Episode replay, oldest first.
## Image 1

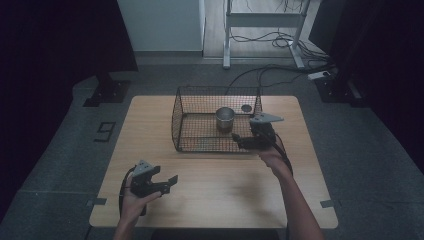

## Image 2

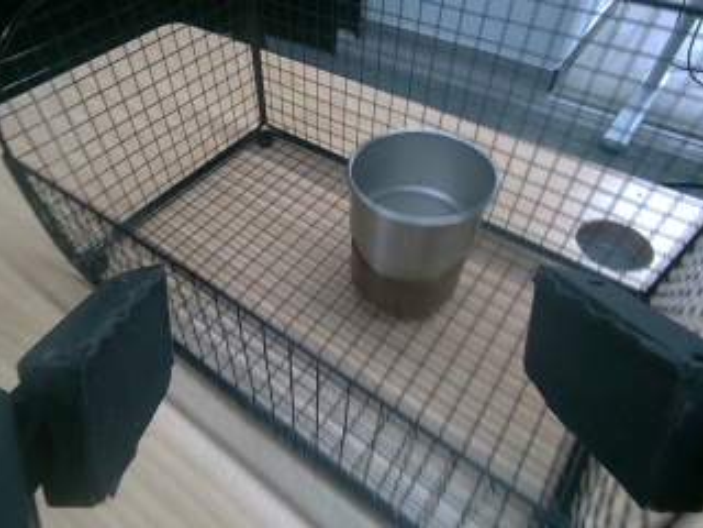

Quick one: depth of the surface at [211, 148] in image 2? Approximately 410 millimeters
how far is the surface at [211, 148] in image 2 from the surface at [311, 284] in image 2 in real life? Approximately 177 millimeters
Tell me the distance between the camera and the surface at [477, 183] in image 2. Approximately 276 millimeters
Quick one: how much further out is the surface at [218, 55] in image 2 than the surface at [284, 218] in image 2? Approximately 175 millimeters
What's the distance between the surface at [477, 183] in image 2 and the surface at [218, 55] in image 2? Approximately 389 millimeters
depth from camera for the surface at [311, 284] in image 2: Approximately 317 millimeters
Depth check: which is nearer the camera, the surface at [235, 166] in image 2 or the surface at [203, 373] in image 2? The surface at [203, 373] in image 2
